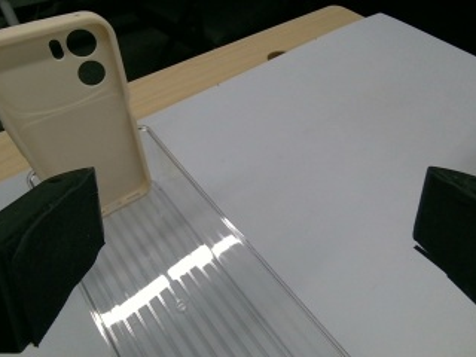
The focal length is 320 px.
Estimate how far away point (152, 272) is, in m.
0.27
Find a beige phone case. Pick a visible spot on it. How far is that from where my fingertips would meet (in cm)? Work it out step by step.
Where the fingertips would meet: at (265, 199), depth ≈ 11.4 cm
Beige phone case: at (43, 63), depth ≈ 19.6 cm
Ahead = object depth − fingertip depth = 19.6 − 11.4 = 8.2 cm
Right of the fingertips ≈ -12.8 cm
Down from the fingertips ≈ -7.8 cm
Total distance = √(ahead² + right² + down²) = √(8.2² + (-12.8)² + (-7.8)²) = 17.1 cm
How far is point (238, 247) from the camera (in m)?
0.29
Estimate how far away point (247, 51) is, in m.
0.53
